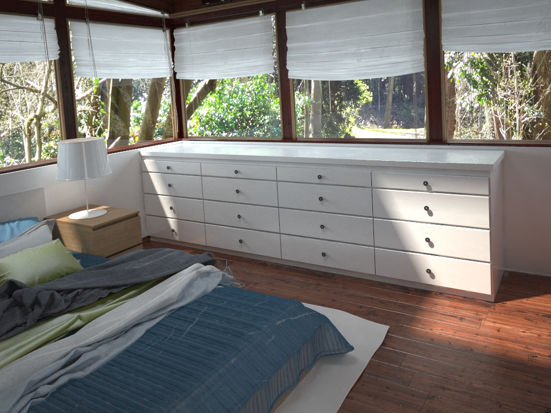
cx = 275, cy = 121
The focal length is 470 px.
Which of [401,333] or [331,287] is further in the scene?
[331,287]

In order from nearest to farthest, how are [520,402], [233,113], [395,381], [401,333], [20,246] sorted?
[520,402] → [395,381] → [401,333] → [20,246] → [233,113]

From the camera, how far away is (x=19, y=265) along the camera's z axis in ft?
8.97

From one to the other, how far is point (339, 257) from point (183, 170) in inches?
63.0

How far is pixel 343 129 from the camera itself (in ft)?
13.5

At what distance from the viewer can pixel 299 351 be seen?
219 centimetres

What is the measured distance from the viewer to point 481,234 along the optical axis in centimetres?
291

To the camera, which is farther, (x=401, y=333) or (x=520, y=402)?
(x=401, y=333)

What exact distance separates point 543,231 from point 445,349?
1316mm

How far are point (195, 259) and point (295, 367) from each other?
2.98ft

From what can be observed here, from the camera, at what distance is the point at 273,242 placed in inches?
148

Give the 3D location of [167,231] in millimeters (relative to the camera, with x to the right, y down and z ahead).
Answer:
(-1014, 1030, 4389)

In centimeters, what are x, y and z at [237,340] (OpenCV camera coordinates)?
(-17, 98, 211)

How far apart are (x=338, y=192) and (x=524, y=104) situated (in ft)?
4.81

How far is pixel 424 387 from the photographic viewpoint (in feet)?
7.12

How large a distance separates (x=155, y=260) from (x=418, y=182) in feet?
5.68

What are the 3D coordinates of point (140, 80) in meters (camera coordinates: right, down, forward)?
(-1.35, -0.40, 4.69)

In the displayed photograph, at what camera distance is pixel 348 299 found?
3.09 meters

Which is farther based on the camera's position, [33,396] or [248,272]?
[248,272]

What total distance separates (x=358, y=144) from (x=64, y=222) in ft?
7.76

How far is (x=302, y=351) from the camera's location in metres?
2.22

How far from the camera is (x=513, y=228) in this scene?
3.35 meters

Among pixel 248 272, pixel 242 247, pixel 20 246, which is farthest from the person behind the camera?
pixel 242 247
